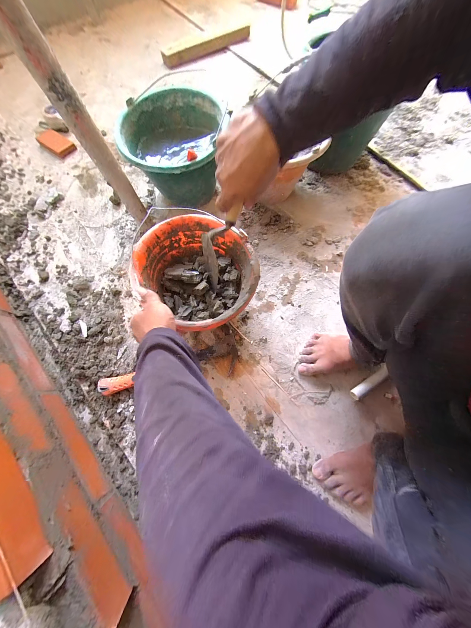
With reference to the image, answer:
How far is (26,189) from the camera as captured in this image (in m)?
0.624

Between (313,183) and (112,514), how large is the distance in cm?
99.1

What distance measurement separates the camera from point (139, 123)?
0.522 metres

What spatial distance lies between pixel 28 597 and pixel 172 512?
1.119 ft

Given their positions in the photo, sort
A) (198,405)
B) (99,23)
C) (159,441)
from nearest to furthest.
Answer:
(159,441) → (198,405) → (99,23)

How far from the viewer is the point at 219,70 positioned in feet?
2.882

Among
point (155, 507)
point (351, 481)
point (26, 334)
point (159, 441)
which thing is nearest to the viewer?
point (155, 507)

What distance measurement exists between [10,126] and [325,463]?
1379 millimetres

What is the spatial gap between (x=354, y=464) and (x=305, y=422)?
0.113m

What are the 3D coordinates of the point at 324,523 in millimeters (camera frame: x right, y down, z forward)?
(56, 133, 129)

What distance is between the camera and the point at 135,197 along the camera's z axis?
0.496 m

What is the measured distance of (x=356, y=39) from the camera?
0.200 metres

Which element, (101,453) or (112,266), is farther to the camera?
(112,266)

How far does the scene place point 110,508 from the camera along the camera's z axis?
0.381m

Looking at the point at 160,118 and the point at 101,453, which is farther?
the point at 160,118

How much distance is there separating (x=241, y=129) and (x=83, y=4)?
1.448 m

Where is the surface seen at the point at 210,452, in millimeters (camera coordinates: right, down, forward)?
(-19, 105, 154)

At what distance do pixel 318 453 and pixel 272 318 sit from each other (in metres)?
0.320

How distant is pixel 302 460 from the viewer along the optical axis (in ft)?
1.446

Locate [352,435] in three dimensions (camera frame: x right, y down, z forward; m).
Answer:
(0.265, 0.274, 0.458)

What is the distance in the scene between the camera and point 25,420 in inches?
14.14

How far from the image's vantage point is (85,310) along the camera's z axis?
20.45 inches
